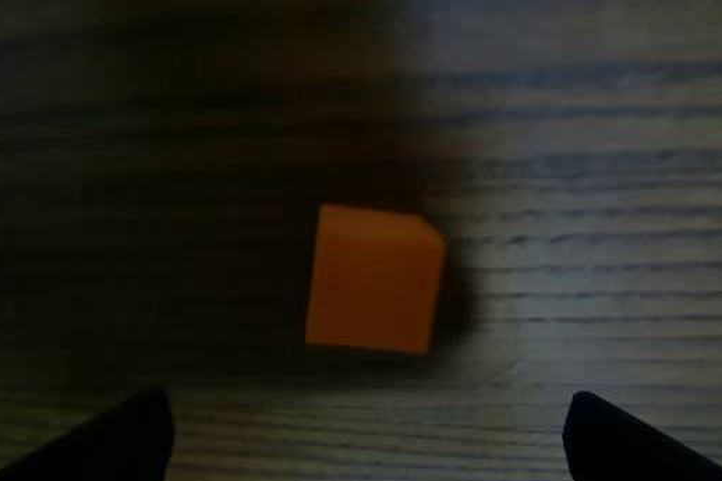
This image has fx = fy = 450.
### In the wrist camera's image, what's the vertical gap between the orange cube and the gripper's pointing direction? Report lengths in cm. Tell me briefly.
A correction of 3.6 centimetres up.

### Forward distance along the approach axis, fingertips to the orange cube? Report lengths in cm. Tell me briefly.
Close to 0.9 centimetres.

